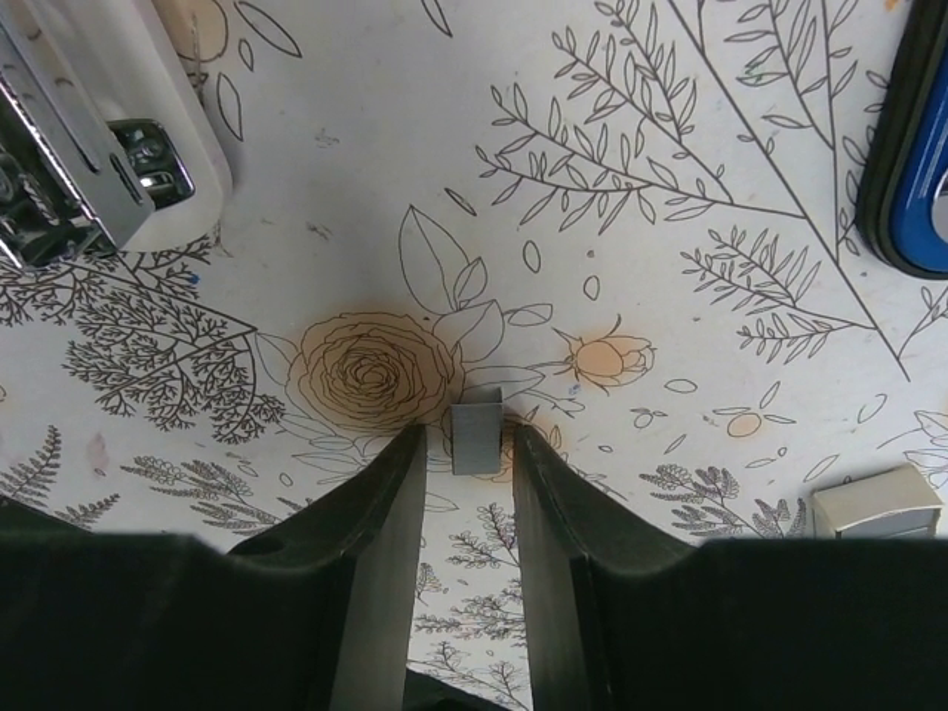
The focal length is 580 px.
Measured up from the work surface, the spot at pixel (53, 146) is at 3.1 centimeters.
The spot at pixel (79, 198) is 3.2 centimeters above the work surface.
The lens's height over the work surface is 10.4 centimeters.
